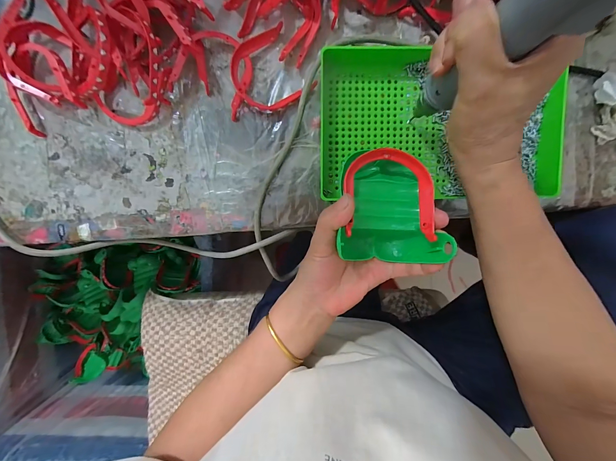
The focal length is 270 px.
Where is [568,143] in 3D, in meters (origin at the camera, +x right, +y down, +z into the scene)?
(0.305, -0.102, 0.316)

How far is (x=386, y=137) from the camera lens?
0.29 meters

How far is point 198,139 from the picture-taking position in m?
0.30

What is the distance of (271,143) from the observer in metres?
0.30

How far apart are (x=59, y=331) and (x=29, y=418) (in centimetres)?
22.9

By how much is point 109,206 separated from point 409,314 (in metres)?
0.49

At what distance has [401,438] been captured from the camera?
188mm

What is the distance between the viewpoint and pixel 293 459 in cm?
17.1

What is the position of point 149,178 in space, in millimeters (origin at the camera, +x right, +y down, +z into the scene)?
(-178, -59, 303)

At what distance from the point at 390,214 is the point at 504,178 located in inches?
3.44

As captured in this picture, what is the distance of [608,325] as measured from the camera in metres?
0.21

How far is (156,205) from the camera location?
0.31 m

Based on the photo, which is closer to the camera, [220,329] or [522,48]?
[522,48]

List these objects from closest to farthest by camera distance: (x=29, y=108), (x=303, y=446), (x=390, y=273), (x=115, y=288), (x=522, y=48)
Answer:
(x=522, y=48), (x=303, y=446), (x=390, y=273), (x=29, y=108), (x=115, y=288)

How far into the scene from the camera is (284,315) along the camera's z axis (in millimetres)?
268

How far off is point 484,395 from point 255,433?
0.30 m

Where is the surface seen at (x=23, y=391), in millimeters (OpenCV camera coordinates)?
(-770, 435, 731)

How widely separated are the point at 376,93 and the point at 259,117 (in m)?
0.13

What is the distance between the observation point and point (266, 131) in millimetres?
299

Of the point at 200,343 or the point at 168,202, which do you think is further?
the point at 200,343

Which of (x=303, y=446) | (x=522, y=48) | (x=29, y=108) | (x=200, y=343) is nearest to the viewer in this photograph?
(x=522, y=48)

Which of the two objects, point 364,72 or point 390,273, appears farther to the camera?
point 364,72

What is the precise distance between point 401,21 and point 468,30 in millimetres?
189
